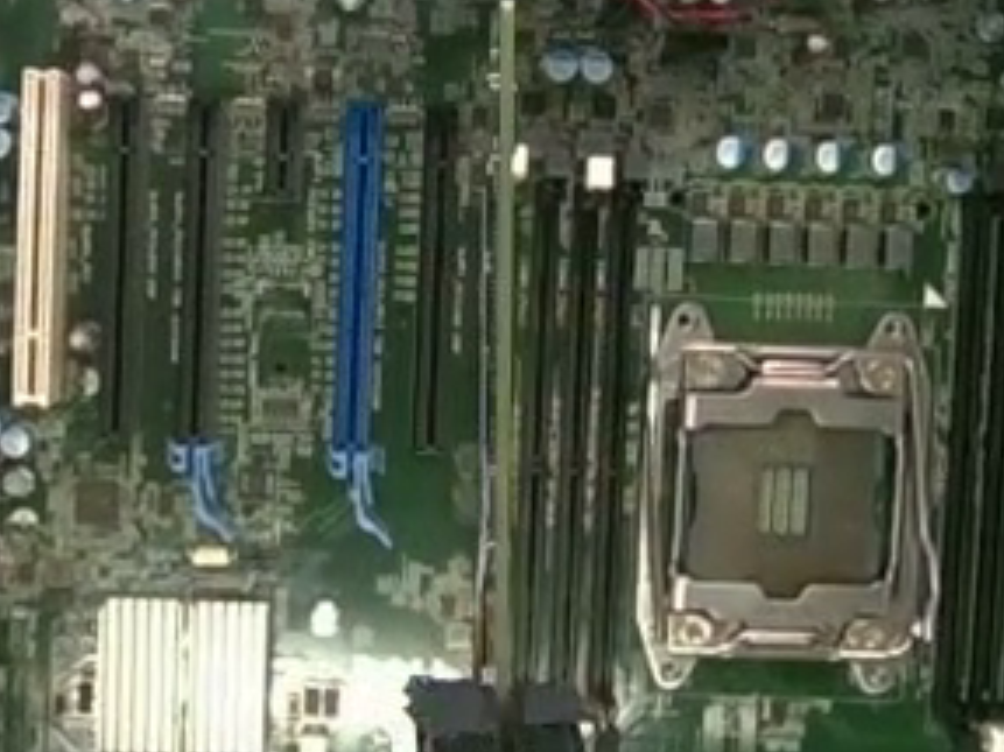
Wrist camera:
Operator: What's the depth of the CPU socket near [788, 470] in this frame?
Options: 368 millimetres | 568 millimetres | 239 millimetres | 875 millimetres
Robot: 368 millimetres
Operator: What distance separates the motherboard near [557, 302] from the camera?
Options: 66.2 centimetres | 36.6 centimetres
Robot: 36.6 centimetres
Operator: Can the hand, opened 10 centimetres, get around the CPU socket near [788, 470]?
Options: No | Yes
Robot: Yes
